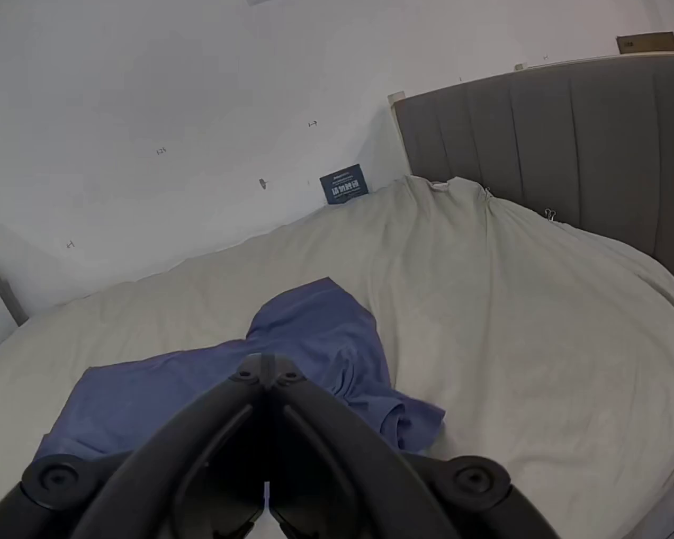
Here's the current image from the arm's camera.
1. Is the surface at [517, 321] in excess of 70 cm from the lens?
No
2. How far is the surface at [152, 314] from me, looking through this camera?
72.6 cm
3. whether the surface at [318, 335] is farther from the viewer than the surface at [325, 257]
No
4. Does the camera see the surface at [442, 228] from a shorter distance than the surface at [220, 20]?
Yes
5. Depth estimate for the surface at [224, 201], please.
112.3 cm
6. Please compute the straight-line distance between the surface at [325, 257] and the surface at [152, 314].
50.7 cm
